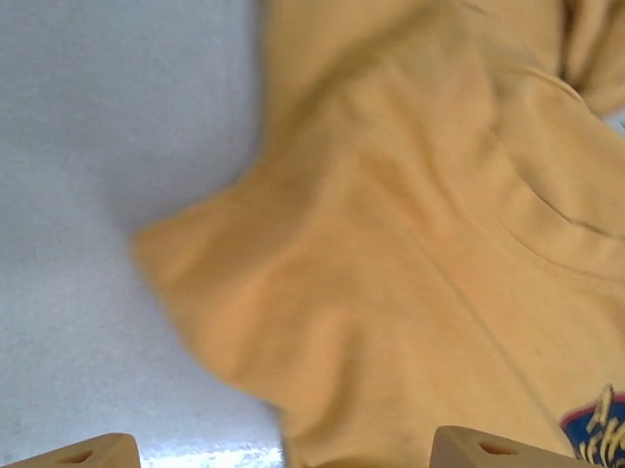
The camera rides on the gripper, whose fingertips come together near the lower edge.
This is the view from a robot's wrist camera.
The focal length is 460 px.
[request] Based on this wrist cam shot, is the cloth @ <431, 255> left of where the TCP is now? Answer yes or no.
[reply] no
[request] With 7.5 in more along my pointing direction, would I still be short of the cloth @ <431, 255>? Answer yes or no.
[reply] no
